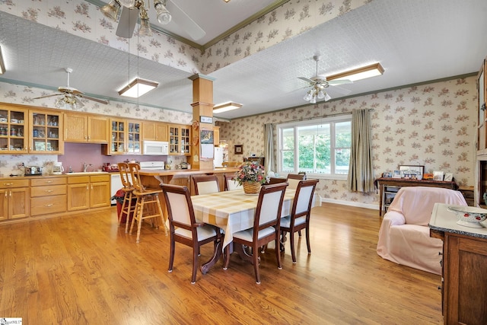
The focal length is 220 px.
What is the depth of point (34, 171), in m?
4.60
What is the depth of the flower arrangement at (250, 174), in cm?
275.2
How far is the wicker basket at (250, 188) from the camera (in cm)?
281.2
